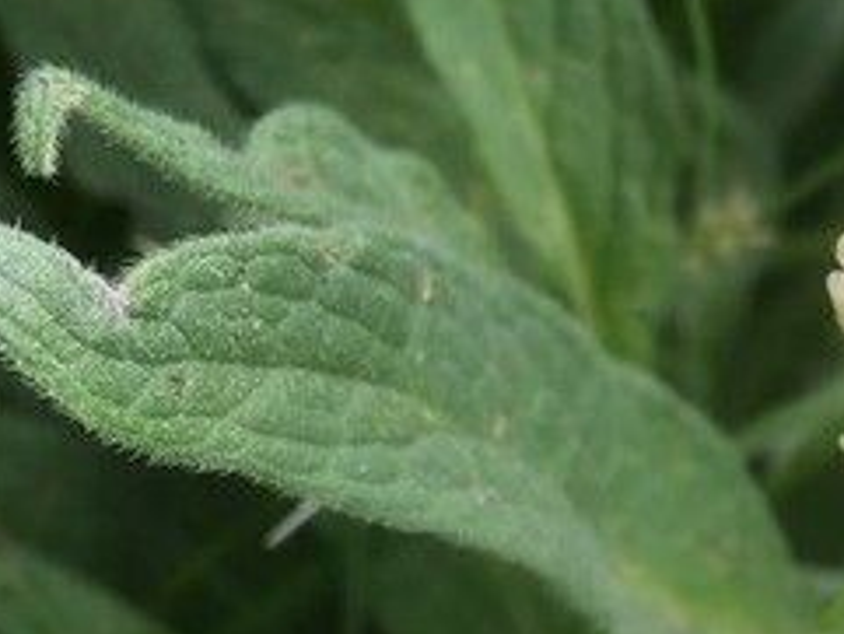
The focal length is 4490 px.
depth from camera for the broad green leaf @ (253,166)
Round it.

roughly 21 centimetres

